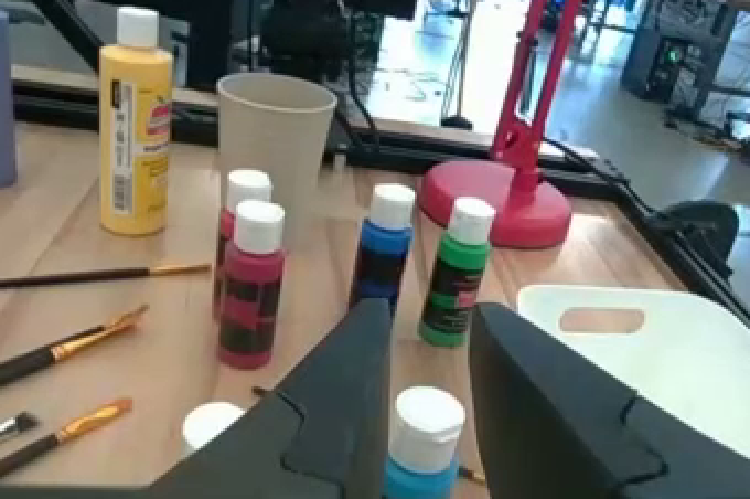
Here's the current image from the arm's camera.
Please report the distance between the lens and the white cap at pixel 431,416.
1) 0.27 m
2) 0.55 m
1
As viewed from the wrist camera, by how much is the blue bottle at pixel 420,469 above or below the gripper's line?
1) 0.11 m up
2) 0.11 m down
2
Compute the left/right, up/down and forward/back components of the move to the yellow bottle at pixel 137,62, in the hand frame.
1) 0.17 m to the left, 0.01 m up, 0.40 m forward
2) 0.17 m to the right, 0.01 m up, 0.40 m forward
1
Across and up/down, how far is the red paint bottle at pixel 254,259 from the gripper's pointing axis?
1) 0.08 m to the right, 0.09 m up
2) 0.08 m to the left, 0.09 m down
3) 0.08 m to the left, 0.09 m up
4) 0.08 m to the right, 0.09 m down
2
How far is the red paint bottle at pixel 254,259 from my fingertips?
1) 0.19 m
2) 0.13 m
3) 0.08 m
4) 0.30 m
4
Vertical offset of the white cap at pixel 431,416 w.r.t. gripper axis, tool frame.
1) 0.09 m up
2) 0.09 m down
2
